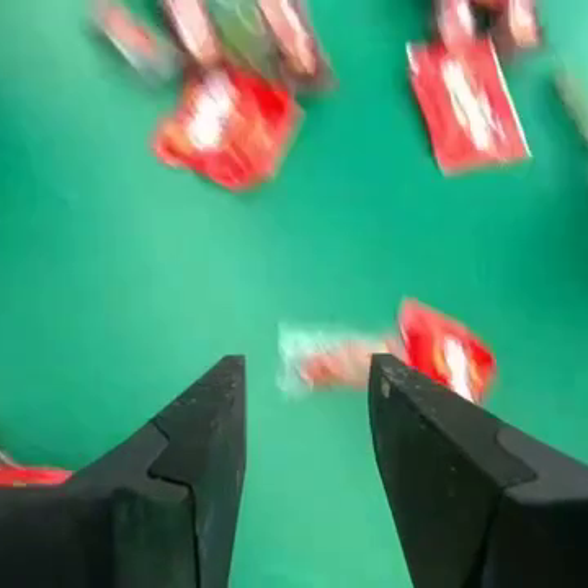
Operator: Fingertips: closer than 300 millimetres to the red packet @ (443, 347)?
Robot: yes
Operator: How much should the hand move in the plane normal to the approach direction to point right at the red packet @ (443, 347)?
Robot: right: 98 millimetres, down: 85 millimetres
